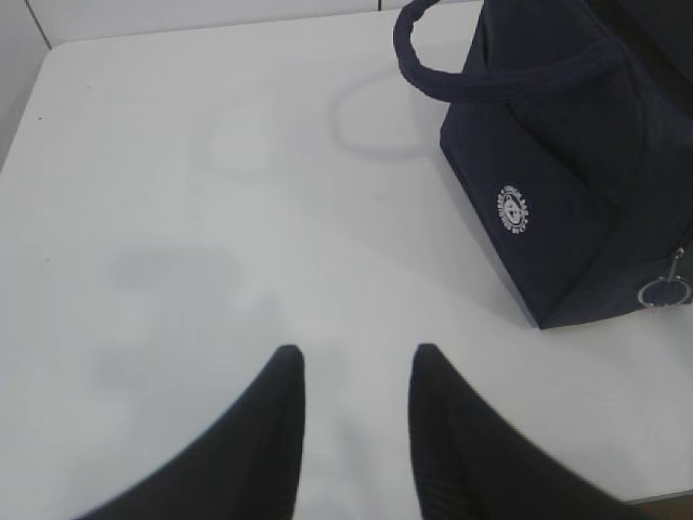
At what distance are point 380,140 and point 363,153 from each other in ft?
0.08

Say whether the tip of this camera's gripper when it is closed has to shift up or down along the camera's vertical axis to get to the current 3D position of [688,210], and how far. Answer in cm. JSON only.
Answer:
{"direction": "up", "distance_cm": 4.9}

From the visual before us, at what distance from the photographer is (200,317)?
0.43 metres

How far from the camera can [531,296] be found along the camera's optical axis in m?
0.40

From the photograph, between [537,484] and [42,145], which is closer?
[537,484]

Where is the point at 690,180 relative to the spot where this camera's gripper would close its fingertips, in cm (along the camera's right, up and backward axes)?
(17.7, 6.4, -16.0)

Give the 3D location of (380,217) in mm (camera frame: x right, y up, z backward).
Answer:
(30, 22, -474)

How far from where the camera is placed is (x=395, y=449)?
0.36 metres

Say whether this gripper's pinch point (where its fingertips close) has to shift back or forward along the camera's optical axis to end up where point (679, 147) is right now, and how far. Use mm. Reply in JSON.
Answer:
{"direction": "forward", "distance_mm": 152}

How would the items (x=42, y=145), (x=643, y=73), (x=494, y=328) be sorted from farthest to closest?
1. (x=42, y=145)
2. (x=494, y=328)
3. (x=643, y=73)

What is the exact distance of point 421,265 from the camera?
44.1 cm

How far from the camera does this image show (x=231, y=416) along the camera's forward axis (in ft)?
0.29

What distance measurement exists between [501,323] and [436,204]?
0.411ft

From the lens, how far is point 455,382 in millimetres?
96

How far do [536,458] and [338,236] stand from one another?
0.39 meters

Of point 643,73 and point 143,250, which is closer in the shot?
point 643,73

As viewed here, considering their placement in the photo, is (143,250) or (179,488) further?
(143,250)

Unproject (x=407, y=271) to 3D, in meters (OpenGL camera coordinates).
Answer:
(0.050, -0.024, -0.439)

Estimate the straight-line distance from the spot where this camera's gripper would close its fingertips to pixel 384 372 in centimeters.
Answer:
27.8

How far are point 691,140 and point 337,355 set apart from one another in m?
0.26

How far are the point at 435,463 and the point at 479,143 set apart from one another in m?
0.37

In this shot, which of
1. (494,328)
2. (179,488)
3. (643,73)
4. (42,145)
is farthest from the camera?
(42,145)

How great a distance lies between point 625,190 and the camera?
296 mm

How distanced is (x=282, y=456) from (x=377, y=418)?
0.976ft

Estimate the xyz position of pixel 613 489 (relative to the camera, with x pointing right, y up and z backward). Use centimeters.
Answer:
(16.6, -15.4, -33.5)

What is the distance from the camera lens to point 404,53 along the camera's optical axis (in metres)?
0.35

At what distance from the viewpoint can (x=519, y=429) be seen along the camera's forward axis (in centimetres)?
36.0
